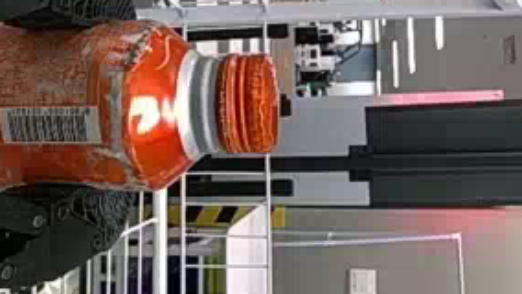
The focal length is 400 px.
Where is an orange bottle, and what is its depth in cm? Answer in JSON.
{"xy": [72, 85], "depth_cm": 12.5}
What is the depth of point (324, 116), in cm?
199.7
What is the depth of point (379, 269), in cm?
186.4
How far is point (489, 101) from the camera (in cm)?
122.4
